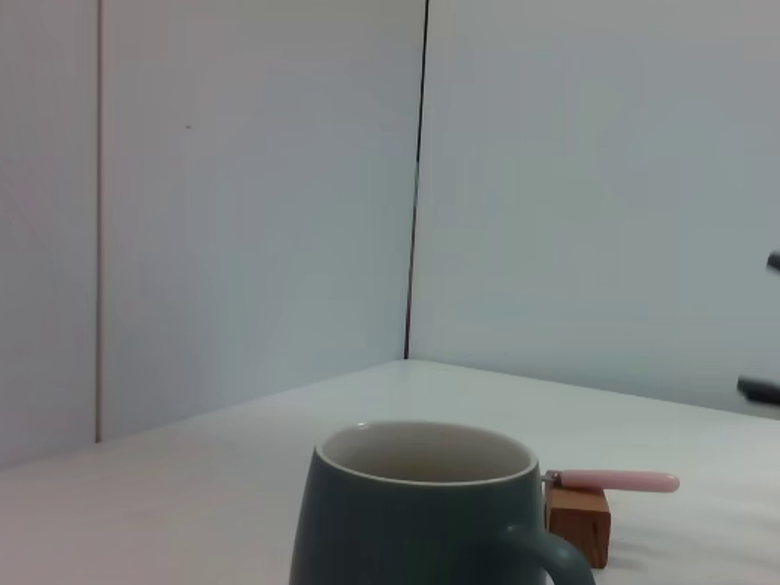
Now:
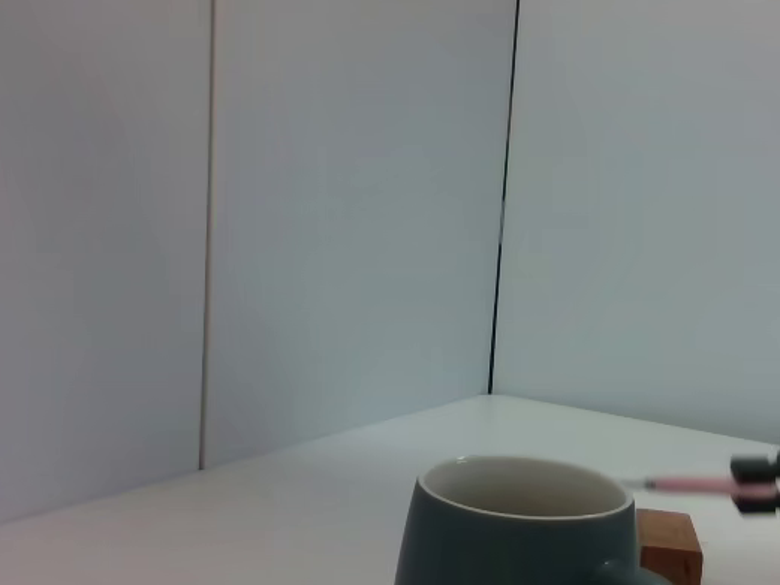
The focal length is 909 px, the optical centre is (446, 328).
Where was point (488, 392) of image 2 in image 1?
[404, 358]
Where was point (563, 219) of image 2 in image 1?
[478, 181]
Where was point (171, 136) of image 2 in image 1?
[55, 87]
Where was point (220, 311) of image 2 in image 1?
[115, 275]
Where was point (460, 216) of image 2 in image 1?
[372, 177]
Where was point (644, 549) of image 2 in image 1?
[553, 511]
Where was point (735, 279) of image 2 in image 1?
[647, 241]
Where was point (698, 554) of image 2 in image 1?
[606, 514]
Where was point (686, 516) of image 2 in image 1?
[597, 477]
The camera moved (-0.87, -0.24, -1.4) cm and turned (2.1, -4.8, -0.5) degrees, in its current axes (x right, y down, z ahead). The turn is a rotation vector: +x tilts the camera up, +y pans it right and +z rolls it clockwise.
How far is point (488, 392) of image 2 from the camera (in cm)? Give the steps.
In image 1: (404, 358)
Lens distortion: small
With the camera's turn undone = (404, 358) rotated by (-2.1, 4.8, 0.5) degrees = (480, 391)
Parallax in x = 480 − 488 = -8 px, too small to triangulate
Estimated depth ≈ 96.3 cm
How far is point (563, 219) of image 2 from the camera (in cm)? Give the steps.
In image 1: (478, 181)
Lens distortion: small
With the camera's turn undone = (478, 181) rotated by (-2.1, 4.8, 0.5) degrees = (555, 215)
Parallax in x = 555 − 563 = -8 px, too small to triangulate
Estimated depth ≈ 90.6 cm
